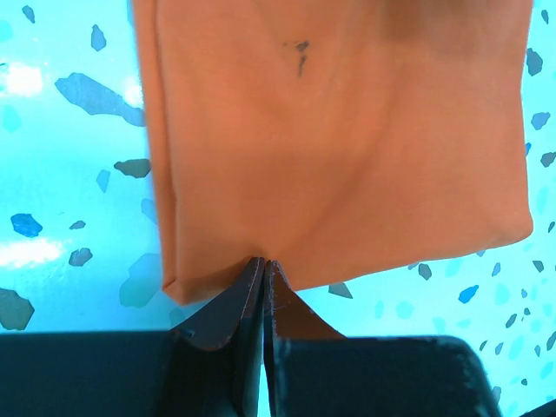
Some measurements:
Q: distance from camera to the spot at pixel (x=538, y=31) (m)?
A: 0.213
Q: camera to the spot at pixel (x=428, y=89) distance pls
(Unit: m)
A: 0.170
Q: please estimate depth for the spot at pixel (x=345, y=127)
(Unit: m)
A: 0.158
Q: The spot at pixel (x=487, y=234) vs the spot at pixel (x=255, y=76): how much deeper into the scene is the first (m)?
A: 0.061
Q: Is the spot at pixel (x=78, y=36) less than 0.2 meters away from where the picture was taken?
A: yes
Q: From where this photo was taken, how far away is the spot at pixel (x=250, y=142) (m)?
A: 0.142
